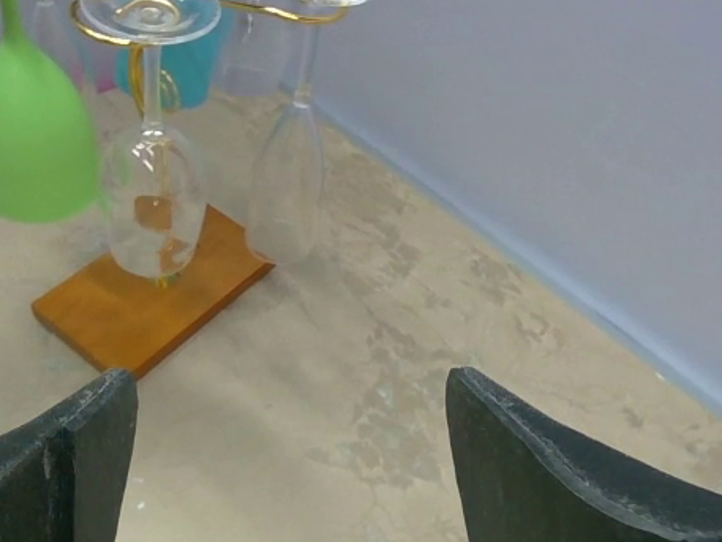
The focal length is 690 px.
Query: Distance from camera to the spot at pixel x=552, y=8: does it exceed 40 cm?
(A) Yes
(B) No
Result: A
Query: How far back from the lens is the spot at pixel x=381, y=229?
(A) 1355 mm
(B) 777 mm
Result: B
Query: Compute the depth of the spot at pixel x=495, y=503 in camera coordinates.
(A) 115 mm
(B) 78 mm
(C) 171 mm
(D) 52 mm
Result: A
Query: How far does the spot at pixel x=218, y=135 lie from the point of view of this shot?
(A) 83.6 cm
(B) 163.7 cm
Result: A
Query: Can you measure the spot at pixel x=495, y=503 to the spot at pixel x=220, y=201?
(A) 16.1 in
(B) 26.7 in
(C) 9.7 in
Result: B
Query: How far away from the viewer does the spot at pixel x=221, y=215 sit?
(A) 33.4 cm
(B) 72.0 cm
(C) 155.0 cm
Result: B
